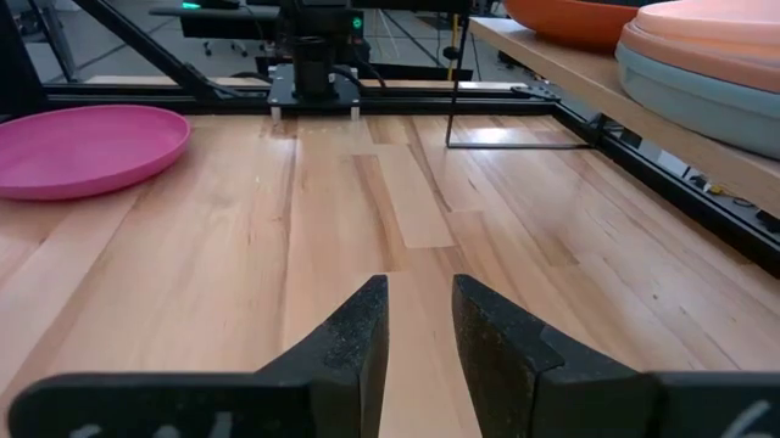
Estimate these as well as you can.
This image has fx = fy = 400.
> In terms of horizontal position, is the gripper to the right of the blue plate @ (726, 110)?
No
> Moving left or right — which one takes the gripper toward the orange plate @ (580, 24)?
Right
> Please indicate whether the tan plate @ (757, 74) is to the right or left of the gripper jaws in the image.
Right
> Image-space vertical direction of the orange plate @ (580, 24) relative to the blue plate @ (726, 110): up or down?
Up
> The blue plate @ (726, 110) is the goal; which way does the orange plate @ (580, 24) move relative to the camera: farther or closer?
Closer
